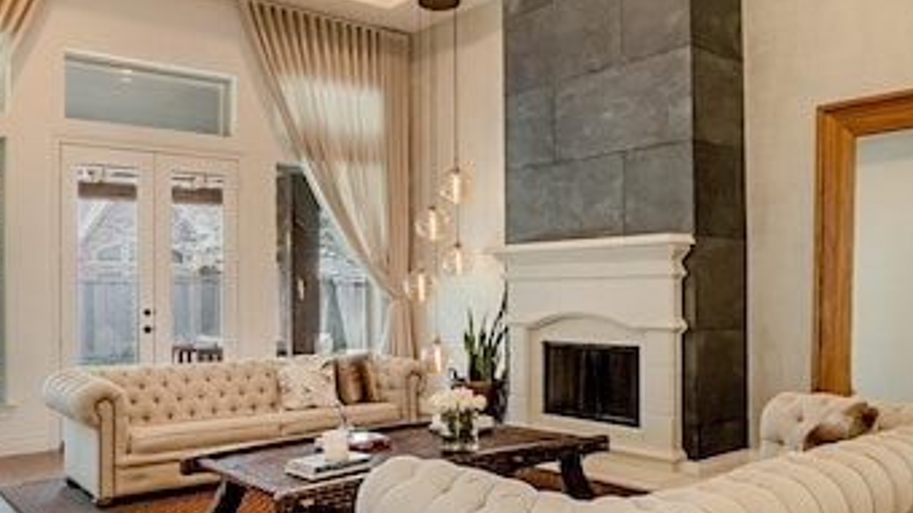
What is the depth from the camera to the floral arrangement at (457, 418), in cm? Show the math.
Edges: (457, 385), (457, 452)
Real span parallel to the image plane ≈ 34.9 cm
Apparent span = 452 − 385 = 67 px
Focal length ≈ 840 px
Distance from the camera = focal length × real span ÷ apparent span = 840 × 34.9 ÷ 67 = 437.6 cm
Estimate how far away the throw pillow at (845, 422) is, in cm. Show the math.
Edges: (801, 441), (879, 412)
Real span parallel to the image plane ≈ 35.4 cm
Apparent span = √((879 − 801)² + (441 − 412)²) = 83 px
Distance from the camera = focal length × real span ÷ apparent span = 840 × 35.4 ÷ 83 = 358.3 cm
